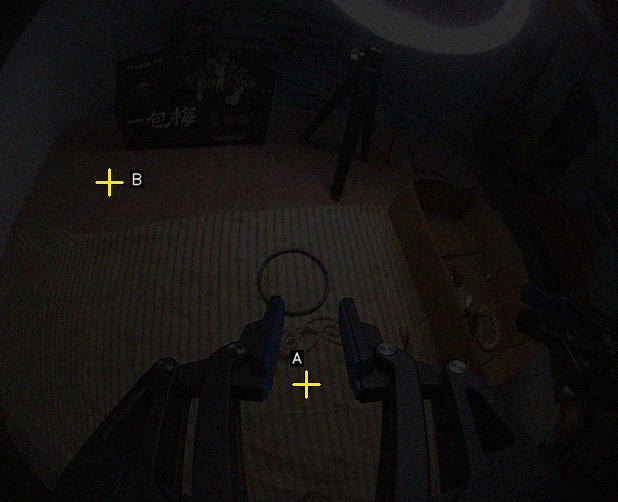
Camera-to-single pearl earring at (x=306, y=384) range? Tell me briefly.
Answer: The single pearl earring at (x=306, y=384) sits about 6.8 inches away.
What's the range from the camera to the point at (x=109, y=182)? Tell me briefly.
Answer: I'd estimate 9.1 inches.
